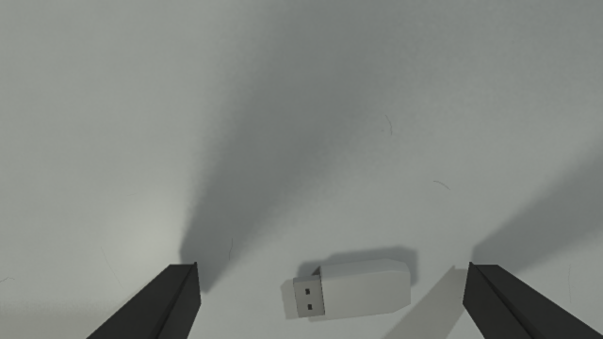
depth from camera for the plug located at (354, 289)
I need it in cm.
11.1 centimetres

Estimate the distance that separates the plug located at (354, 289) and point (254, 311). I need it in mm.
37 millimetres

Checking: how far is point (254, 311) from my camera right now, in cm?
12.3 centimetres

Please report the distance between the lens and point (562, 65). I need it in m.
0.098 metres

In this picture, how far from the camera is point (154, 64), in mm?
95 millimetres

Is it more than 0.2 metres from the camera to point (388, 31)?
no

